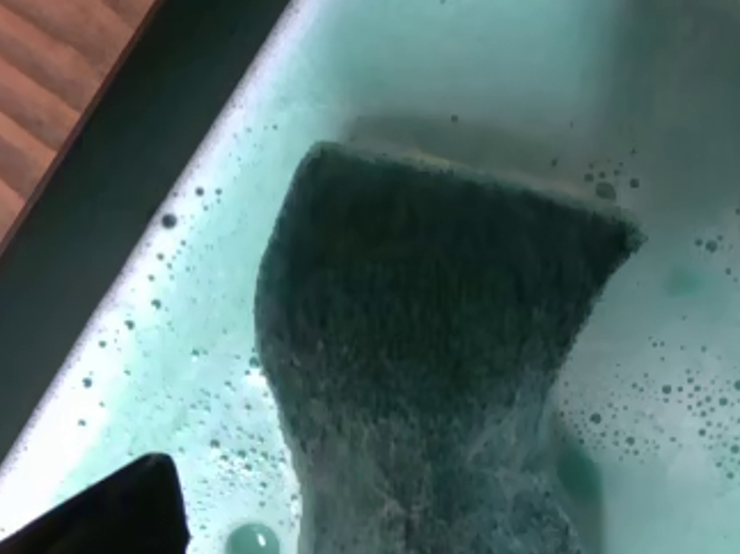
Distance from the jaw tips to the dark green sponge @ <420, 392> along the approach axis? 0.029m
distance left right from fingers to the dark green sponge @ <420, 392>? 0.008m left
